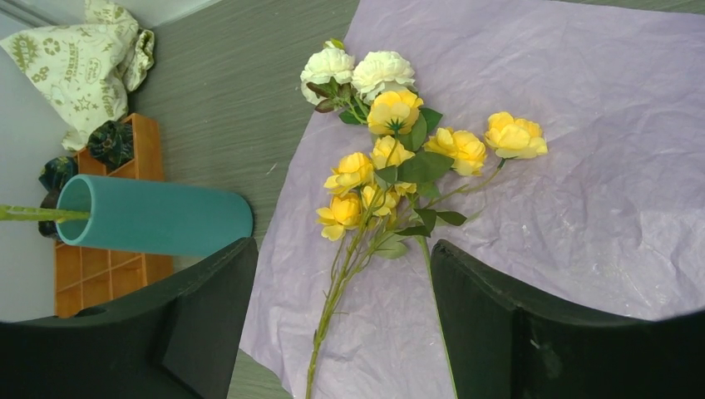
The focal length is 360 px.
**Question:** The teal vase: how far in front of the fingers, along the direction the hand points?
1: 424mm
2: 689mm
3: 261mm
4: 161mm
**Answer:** 4

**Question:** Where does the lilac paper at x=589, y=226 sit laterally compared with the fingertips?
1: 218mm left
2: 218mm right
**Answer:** 2

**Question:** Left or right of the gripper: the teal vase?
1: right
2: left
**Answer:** 2

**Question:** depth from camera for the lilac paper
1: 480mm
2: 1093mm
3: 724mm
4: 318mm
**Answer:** 4

